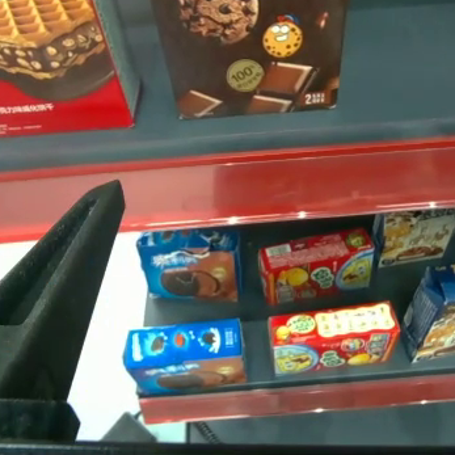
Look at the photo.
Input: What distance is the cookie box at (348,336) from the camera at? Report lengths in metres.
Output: approximately 0.455 m
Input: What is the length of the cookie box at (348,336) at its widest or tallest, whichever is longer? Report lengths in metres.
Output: approximately 0.135 m
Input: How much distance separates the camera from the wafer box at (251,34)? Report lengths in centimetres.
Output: approximately 18.7 cm
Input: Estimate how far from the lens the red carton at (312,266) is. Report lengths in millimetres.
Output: approximately 522 mm
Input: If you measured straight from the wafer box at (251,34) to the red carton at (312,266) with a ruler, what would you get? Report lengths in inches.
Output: approximately 14.5 in
